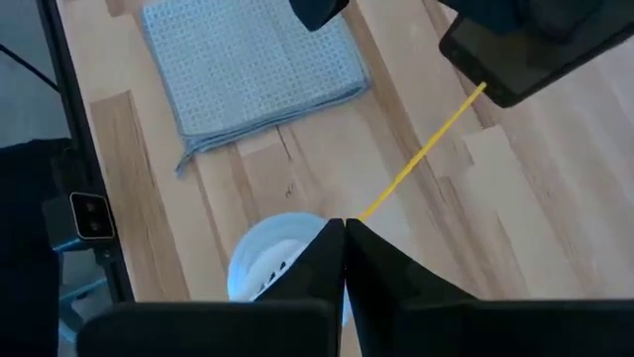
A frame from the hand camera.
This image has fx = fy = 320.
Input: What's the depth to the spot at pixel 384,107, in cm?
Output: 32.9
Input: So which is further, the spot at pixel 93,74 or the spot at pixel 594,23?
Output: spot at pixel 93,74
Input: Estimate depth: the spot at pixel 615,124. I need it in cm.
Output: 32.3
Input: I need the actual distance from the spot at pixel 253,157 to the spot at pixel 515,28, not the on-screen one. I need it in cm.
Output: 23.5
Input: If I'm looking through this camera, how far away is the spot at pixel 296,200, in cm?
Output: 31.8
